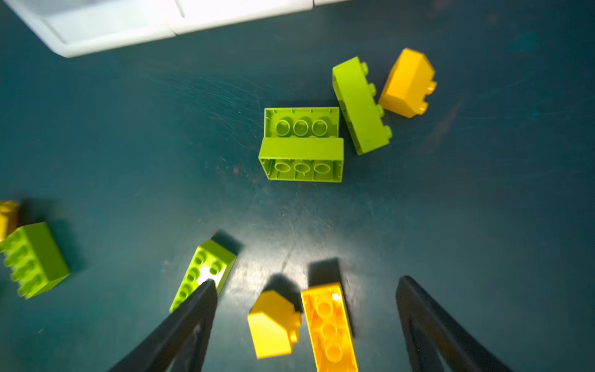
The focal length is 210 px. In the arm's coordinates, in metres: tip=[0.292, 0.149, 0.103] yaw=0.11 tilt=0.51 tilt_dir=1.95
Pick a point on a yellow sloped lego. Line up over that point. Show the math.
Yellow sloped lego: pixel (273, 318)
Going straight down, the gripper lands at: (318, 241)
Offset right in the picture ≈ -0.034 m
Offset up in the picture ≈ -0.050 m
Picture right, in the arm's axes = (cos(yaw), sin(yaw)) = (cos(0.11), sin(0.11)) = (0.994, 0.110)
Picture up, in the arm's axes = (-sin(yaw), cos(yaw)) = (-0.110, 0.994)
Move = offset right × picture right + offset up × picture up = -0.034 × (0.994, 0.110) + (-0.050) × (-0.110, 0.994) = (-0.028, -0.053) m
Target = tip + move = (0.292, 0.149) + (-0.028, -0.053) = (0.264, 0.096) m
Length of the move = √((-0.028)² + (-0.053)²) = 0.060 m
Lined up before the move (within 0.02 m)? 0.060 ≥ 0.02, so no
